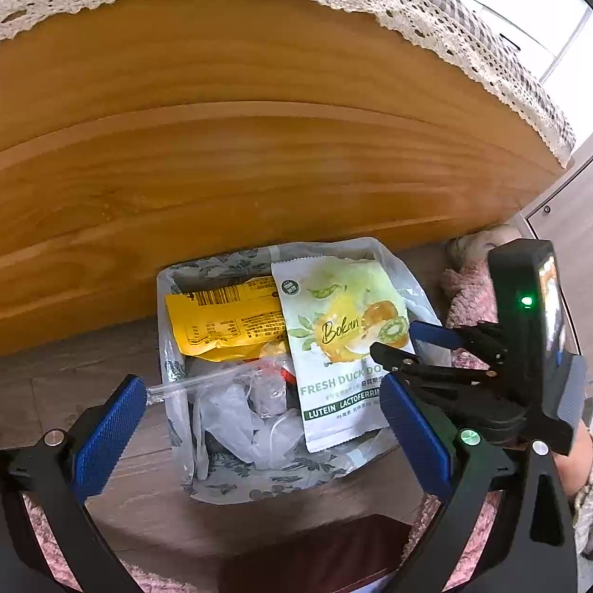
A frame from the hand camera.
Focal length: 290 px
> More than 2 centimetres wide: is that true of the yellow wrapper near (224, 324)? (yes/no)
Yes
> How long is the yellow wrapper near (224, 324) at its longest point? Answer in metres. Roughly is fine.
0.09
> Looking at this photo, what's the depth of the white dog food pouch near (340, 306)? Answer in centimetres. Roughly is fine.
24
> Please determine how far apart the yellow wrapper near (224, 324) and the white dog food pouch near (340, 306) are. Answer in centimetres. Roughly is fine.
10
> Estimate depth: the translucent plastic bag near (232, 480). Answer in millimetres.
233
